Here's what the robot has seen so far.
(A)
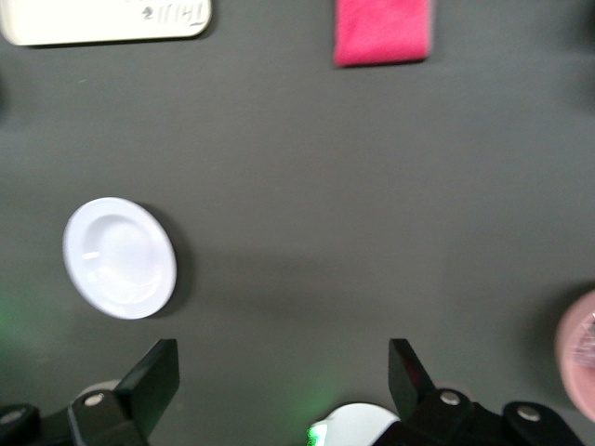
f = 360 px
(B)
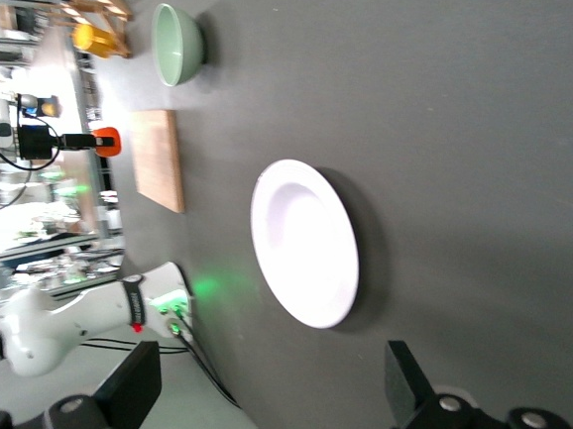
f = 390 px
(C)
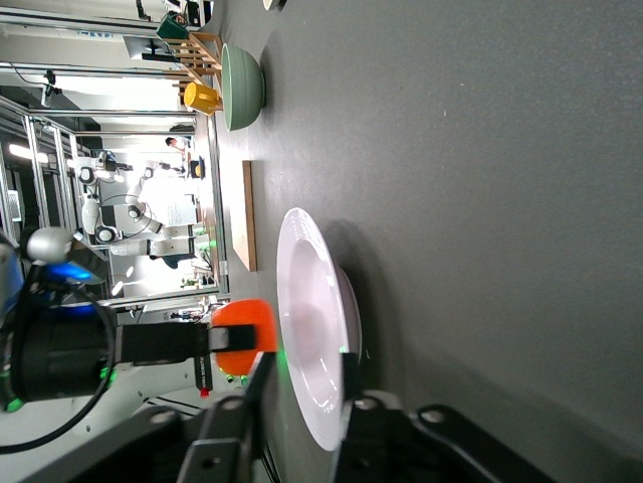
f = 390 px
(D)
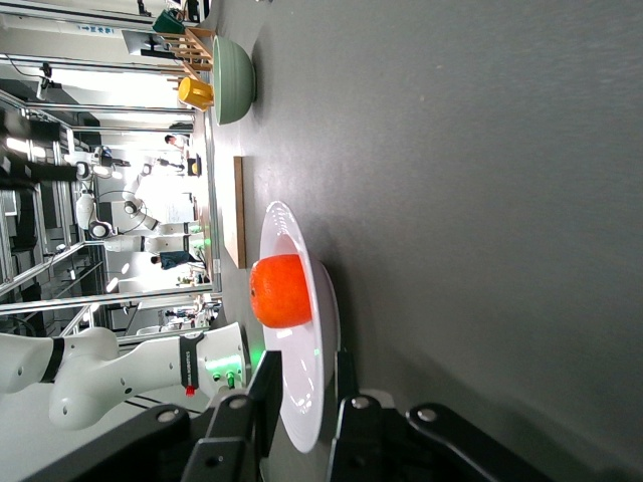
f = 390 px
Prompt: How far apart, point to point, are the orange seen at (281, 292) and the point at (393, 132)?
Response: ~16.3cm

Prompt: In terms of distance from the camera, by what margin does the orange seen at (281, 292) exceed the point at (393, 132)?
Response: ~10.1cm

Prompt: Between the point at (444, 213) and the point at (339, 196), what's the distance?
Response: ~13.1cm

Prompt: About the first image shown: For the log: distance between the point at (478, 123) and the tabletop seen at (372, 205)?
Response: ~17.6cm

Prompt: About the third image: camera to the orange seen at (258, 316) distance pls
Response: ~37.8cm

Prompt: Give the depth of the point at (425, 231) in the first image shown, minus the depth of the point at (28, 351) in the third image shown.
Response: 20.3cm

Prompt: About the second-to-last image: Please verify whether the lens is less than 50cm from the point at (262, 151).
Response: No

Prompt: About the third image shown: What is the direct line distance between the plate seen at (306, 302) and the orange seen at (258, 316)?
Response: ~6.6cm

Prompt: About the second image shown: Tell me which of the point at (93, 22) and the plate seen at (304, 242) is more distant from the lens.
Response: The point at (93, 22)

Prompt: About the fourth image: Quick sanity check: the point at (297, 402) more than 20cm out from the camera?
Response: Yes

